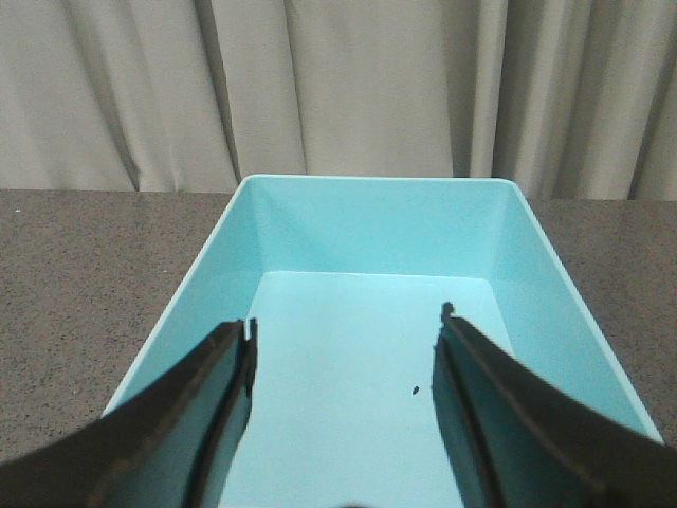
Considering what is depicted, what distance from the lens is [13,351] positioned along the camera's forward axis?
416 mm

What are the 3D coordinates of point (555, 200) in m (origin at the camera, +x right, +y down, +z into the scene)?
(0.271, -0.038, 0.654)

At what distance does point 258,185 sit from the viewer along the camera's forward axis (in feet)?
1.526

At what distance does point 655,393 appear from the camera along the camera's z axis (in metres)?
0.372

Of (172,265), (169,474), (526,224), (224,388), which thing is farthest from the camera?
(172,265)

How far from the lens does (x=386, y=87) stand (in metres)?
0.596

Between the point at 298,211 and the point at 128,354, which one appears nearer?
the point at 128,354

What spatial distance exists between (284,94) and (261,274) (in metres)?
0.218

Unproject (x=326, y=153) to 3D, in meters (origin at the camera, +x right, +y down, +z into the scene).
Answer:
(-0.016, -0.096, 0.648)

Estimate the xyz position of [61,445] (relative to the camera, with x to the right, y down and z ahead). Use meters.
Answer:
(-0.036, 0.028, 0.068)

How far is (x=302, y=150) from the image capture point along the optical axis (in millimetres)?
633

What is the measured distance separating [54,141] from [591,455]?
28.26 inches

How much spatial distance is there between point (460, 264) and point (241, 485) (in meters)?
0.276

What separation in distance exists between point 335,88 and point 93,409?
41.5 cm

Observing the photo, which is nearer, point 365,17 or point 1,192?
point 365,17

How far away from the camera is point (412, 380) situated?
1.257ft

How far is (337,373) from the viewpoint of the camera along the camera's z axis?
1.281 feet

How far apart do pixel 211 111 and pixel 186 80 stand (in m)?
0.043

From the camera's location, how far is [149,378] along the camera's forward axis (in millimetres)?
267

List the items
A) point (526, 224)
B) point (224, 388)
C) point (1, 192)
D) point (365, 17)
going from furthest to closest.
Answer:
1. point (1, 192)
2. point (365, 17)
3. point (526, 224)
4. point (224, 388)

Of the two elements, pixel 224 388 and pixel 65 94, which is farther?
pixel 65 94

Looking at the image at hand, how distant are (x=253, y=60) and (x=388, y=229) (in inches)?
9.94

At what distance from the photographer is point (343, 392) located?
0.374 meters
